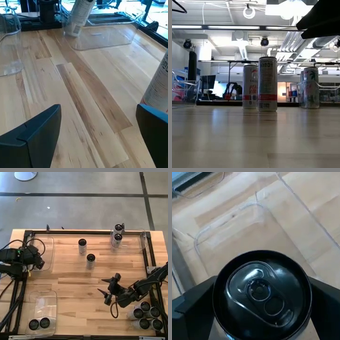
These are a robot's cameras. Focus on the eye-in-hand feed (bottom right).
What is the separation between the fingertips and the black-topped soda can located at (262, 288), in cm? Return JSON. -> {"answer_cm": 2.4}
